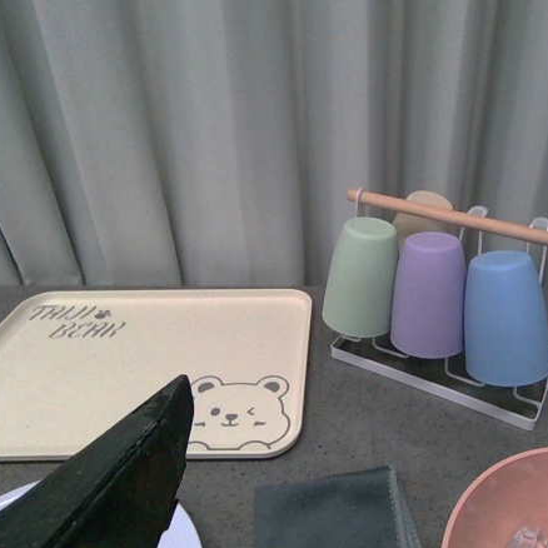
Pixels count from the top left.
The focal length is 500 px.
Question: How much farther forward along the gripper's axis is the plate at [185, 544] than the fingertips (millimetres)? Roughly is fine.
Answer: 129

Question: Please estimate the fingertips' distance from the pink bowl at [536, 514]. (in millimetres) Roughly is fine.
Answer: 307

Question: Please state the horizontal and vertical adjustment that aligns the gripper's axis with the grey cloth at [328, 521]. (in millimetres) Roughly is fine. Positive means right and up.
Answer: [-23, -283]

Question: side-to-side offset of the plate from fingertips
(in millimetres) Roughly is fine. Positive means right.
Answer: -121

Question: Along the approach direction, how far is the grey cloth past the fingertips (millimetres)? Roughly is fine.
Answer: 159

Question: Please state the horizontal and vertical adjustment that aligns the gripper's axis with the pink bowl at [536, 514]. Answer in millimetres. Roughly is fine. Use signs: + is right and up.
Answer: [122, -245]

